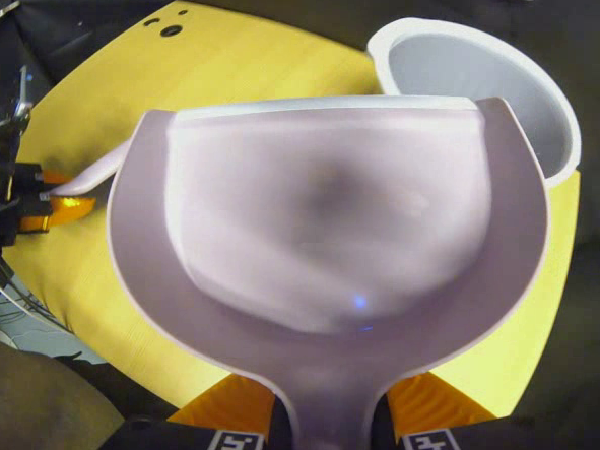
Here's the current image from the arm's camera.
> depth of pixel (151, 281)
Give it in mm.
About 141 mm.
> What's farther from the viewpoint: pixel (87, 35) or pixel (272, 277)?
Pixel (87, 35).
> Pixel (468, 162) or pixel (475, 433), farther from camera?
Pixel (468, 162).
